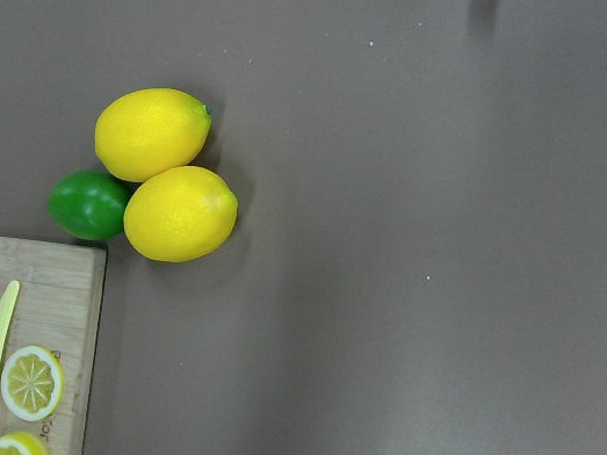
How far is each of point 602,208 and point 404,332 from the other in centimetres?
15.2

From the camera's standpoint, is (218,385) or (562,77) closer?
(562,77)

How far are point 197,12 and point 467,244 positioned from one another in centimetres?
28.7

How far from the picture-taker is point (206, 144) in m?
0.431

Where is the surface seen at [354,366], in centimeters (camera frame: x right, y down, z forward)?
(3.6, 9.7, 37.9)

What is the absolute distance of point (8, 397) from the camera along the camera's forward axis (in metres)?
0.448

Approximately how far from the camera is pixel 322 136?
0.399 meters

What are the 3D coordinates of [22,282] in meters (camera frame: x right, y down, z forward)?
(-0.233, 0.046, 0.459)

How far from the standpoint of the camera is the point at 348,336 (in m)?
0.382

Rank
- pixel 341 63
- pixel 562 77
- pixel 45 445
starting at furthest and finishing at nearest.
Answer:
pixel 45 445
pixel 341 63
pixel 562 77

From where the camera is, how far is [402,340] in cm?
36.9

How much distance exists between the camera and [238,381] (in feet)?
1.335

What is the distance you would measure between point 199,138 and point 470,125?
19.6 cm

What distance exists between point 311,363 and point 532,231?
178 millimetres

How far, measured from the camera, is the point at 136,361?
0.437 metres

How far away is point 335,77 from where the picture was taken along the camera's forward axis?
0.399 meters

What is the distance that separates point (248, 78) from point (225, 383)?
9.28 inches

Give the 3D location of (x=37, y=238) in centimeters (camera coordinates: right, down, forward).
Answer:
(-23.0, 0.9, 47.8)

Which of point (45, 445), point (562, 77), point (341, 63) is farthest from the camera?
point (45, 445)

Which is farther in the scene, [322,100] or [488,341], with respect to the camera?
[322,100]

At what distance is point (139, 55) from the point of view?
45.8 centimetres

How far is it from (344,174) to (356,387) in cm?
15.1

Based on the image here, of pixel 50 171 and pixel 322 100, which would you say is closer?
pixel 322 100
